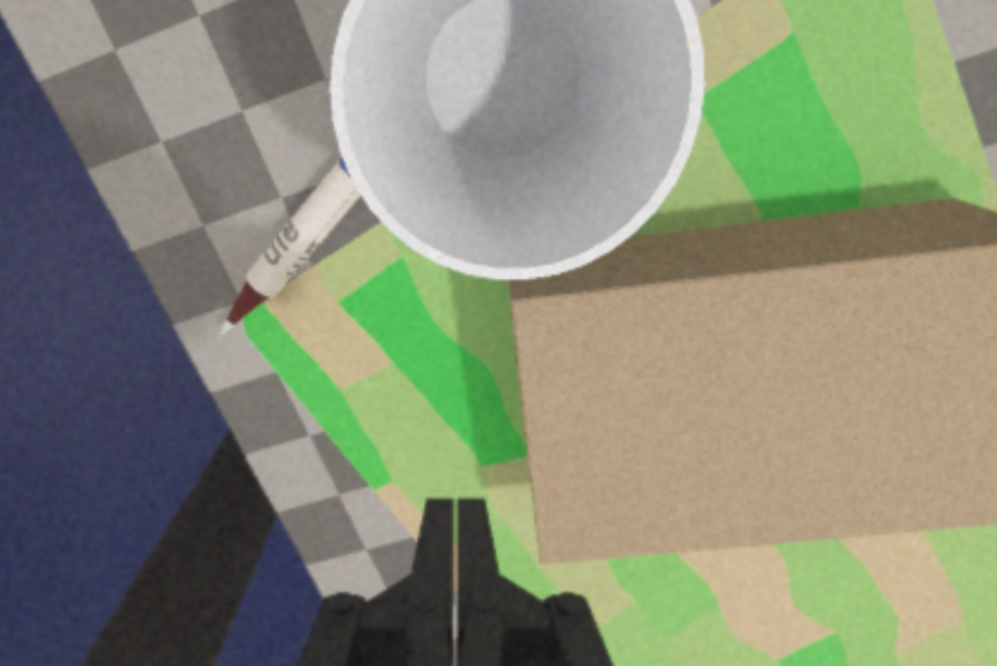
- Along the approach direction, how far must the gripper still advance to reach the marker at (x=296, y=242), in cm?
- Approx. 14.2 centimeters.
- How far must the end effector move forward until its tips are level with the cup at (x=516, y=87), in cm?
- Approx. 15.0 centimeters.
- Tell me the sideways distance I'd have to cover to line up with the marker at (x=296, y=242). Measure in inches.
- 2.5 inches left.
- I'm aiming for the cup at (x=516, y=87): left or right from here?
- Right.
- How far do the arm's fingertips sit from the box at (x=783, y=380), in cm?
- Approx. 15.0 centimeters.
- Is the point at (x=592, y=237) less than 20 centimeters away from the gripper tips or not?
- Yes.
